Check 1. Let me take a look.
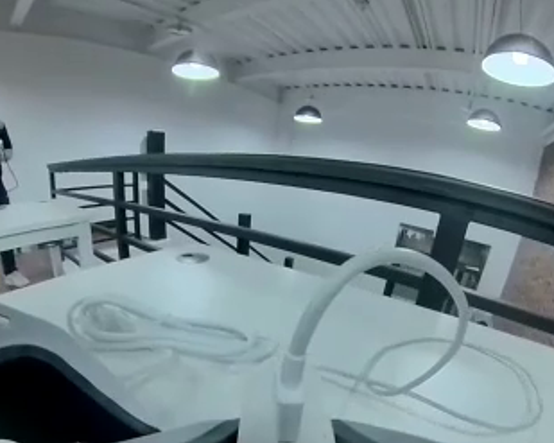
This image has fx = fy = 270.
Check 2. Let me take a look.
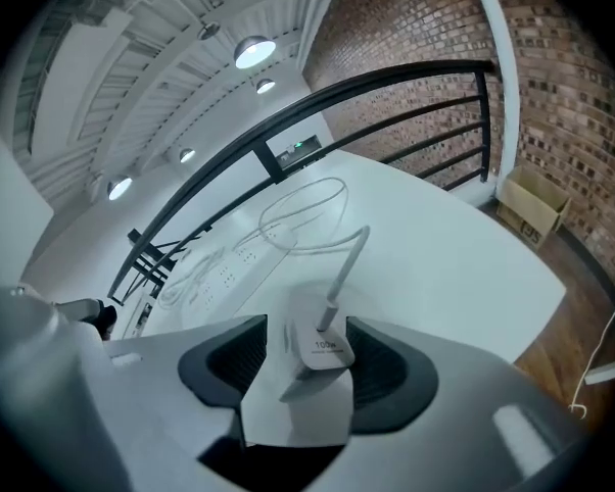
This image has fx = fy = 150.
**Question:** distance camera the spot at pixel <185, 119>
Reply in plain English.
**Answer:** About 2.96 metres.

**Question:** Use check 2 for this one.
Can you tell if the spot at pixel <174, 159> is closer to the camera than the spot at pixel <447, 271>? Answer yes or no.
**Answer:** No

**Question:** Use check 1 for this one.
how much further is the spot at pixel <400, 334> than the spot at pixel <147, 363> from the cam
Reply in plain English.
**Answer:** Around 0.10 metres deeper.

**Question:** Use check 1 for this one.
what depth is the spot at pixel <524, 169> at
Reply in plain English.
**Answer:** Roughly 3.78 metres from the viewpoint.

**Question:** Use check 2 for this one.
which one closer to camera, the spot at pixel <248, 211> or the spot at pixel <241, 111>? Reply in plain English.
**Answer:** It's the spot at pixel <248, 211>.

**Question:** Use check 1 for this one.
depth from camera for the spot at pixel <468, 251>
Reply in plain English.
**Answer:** Somewhere near 4.36 metres.

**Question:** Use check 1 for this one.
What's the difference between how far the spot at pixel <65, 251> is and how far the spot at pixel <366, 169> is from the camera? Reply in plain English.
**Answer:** 1.48 metres farther.

